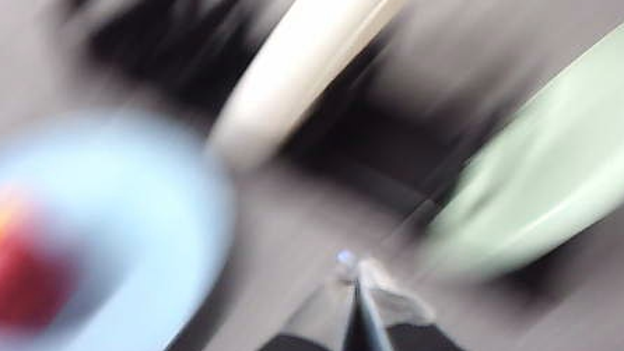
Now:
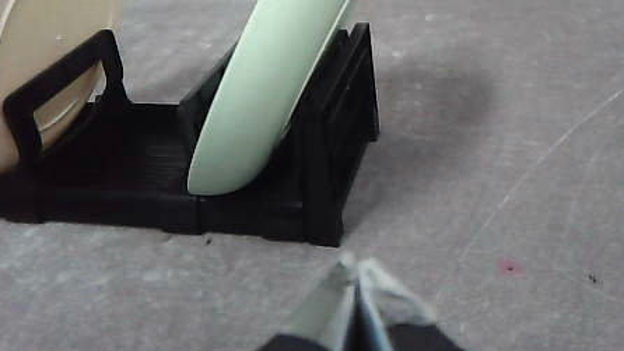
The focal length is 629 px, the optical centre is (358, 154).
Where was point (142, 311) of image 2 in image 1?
hidden
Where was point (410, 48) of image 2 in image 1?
out of view
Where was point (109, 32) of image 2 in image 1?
[378, 36]
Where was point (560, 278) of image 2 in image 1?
out of view
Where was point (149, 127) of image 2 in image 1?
[383, 118]
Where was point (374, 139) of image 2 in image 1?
hidden
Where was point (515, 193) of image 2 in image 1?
out of view
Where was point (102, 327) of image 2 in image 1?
hidden
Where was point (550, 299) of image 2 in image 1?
out of view
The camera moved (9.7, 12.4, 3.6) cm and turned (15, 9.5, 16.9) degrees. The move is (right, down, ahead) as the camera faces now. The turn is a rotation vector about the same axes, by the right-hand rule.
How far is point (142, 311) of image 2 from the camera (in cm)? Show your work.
In image 1: hidden, so can't triangulate
Estimated depth ~ 30.3 cm
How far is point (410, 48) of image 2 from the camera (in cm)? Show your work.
In image 1: out of view, so can't triangulate
Estimated depth ~ 53.5 cm
